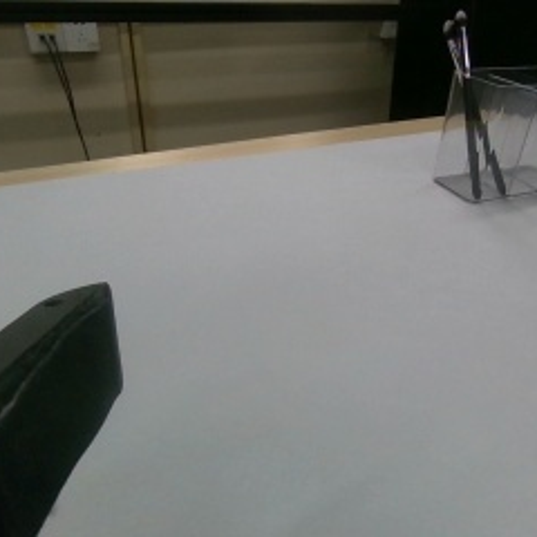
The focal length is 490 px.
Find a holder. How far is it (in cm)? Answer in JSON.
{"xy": [529, 117], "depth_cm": 39.5}
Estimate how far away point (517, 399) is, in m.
0.239
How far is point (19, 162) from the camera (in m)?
1.362
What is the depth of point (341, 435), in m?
0.216
